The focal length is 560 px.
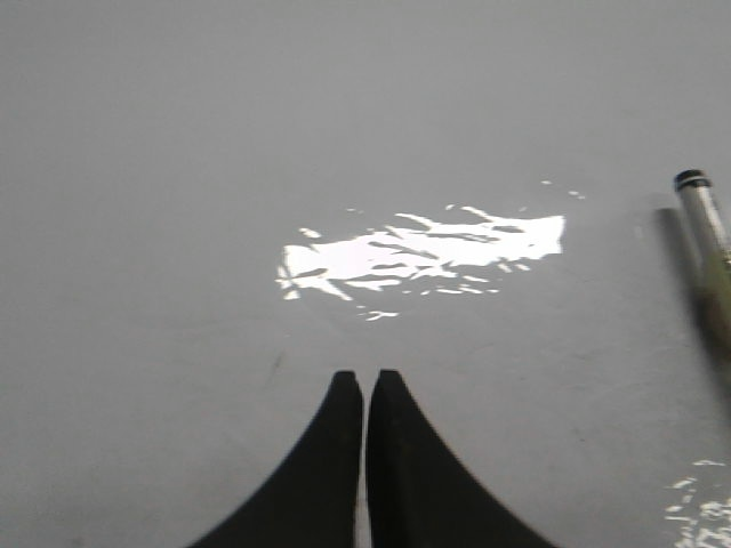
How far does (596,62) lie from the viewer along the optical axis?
13.30 inches

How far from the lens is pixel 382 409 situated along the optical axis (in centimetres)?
9.6

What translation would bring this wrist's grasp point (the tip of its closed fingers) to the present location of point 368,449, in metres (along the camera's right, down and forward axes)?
(0.001, 0.003, -0.012)

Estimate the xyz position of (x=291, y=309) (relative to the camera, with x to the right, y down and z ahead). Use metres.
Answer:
(-0.032, 0.025, 0.242)

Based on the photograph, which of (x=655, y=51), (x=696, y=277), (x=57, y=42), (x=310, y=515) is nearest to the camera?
(x=310, y=515)

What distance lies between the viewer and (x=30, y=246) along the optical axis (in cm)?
24.8

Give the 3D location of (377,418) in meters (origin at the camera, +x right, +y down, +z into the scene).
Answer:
(0.002, 0.028, 0.096)

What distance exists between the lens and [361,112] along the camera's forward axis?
30.0cm

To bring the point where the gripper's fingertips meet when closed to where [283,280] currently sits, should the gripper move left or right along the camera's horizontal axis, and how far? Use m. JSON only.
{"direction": "left", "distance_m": 0.036}

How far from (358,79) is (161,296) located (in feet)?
0.516

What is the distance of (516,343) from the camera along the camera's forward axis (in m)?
0.243

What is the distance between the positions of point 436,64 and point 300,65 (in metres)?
0.077

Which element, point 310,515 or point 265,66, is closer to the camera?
point 310,515

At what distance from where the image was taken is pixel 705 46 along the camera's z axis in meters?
0.358

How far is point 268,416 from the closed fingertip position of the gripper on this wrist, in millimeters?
115

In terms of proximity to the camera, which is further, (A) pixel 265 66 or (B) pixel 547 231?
(A) pixel 265 66

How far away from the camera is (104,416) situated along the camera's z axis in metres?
0.216

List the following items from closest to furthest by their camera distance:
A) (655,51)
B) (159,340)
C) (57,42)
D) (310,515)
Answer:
(310,515), (159,340), (57,42), (655,51)

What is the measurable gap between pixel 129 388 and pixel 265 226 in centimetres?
8.9

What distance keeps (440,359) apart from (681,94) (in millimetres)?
226

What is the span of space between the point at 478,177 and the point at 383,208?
0.053 metres

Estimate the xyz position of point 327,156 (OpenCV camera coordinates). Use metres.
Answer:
(-0.020, -0.047, 0.284)

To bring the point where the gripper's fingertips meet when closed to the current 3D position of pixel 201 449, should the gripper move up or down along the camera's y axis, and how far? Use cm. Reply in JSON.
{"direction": "down", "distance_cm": 4.1}

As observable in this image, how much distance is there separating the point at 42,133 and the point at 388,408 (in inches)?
10.05

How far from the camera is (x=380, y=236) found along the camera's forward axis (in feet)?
0.867

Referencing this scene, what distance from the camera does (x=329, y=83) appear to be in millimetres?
308

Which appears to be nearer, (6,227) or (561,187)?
(6,227)
